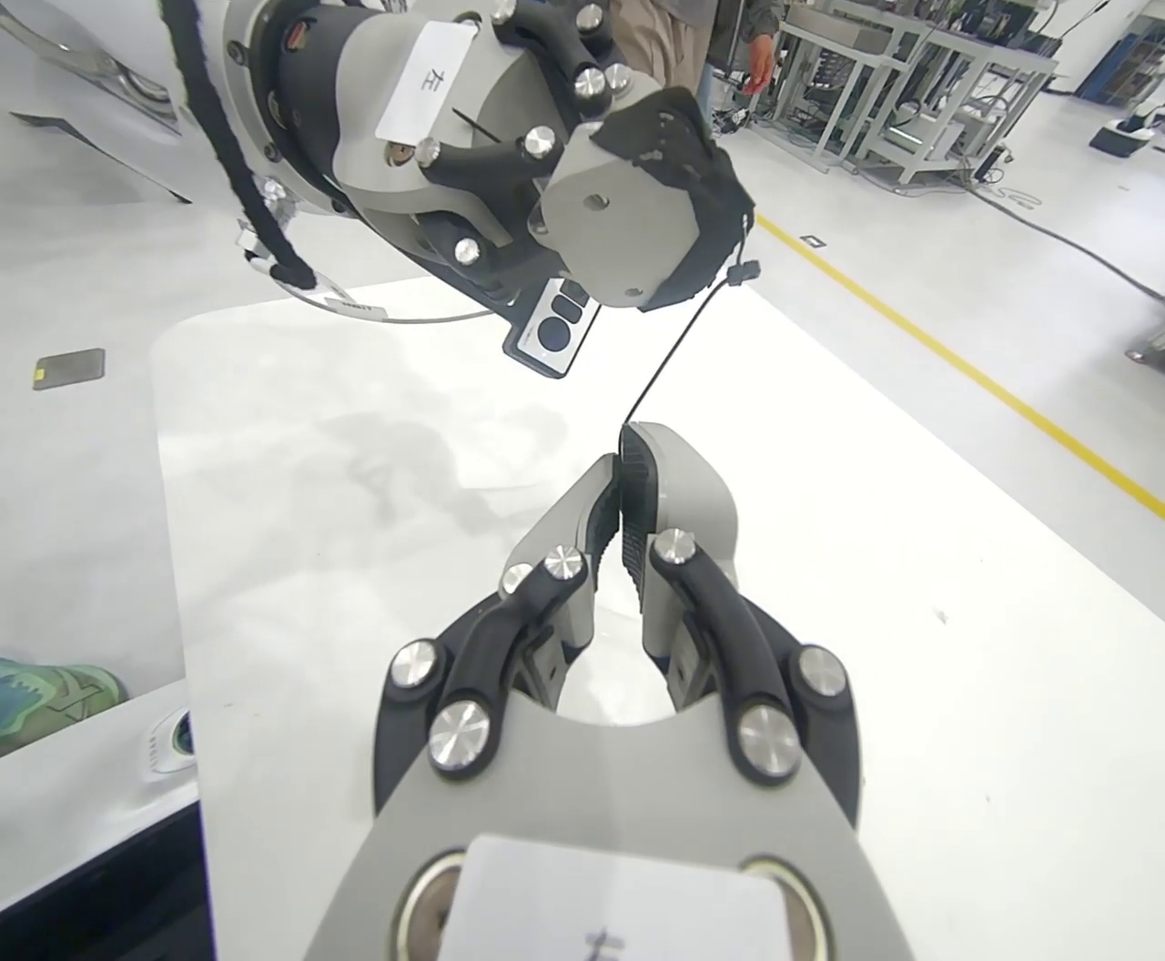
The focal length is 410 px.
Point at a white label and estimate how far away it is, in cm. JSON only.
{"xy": [528, 902], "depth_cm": 4.3}
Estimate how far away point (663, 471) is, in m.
0.101
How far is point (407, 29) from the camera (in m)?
0.120
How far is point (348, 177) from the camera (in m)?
0.121
